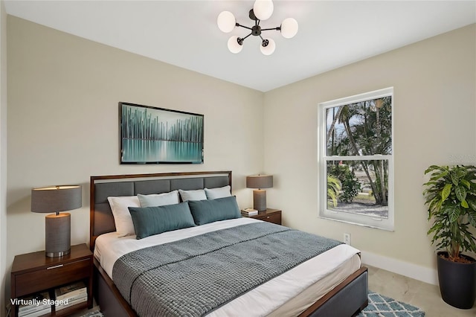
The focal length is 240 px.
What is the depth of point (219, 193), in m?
3.44
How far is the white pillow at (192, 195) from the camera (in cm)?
314.3
